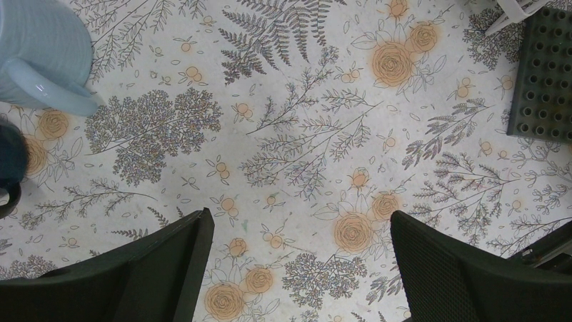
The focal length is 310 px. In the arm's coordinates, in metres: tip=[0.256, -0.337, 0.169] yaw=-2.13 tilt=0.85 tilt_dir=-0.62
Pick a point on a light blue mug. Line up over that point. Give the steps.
Light blue mug: at (45, 37)
Going straight down, the gripper lands at: (291, 190)
Offset right in the picture ≈ -0.194 m
Offset up in the picture ≈ 0.123 m
Picture right, in the arm's axes = (cos(yaw), sin(yaw)) = (cos(-2.13), sin(-2.13)) = (-0.531, -0.848)
Picture up, in the arm's axes = (-sin(yaw), cos(yaw)) = (0.848, -0.531)
Move = offset right * picture right + offset up * picture up = -0.194 * (-0.531, -0.848) + 0.123 * (0.848, -0.531) = (0.207, 0.099) m
New position = tip + move = (0.256, -0.337) + (0.207, 0.099) = (0.463, -0.238) m
Length of the move = sqrt(0.207^2 + 0.099^2) = 0.229 m
Already lined up (within 0.02 m)? 0.229 >= 0.02, so no
